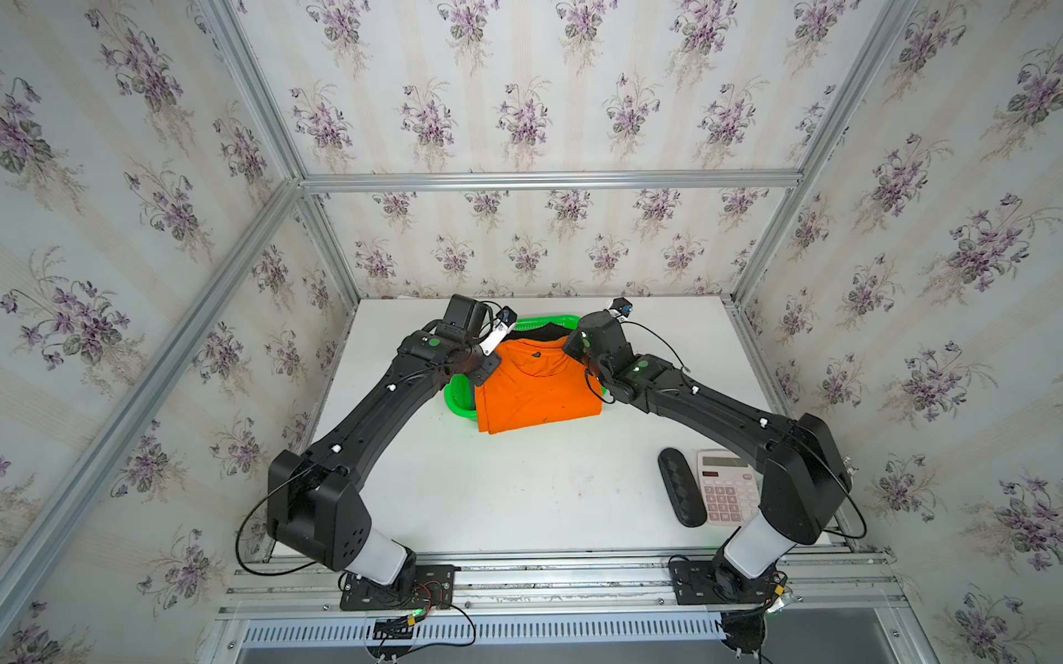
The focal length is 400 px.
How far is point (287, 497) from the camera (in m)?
0.425
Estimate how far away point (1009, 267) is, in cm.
59.3
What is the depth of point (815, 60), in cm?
79.7
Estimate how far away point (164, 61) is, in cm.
63.0
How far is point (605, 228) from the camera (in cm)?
111.0
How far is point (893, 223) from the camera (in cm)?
77.4
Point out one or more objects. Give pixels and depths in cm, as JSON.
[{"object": "aluminium mounting rail", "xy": [868, 579], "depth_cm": 76.8}]
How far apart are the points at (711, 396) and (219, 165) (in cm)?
93.8
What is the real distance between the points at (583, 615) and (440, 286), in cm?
90.7
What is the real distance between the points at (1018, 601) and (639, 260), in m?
0.930
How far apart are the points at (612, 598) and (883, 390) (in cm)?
66.3
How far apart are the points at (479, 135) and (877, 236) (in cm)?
85.7
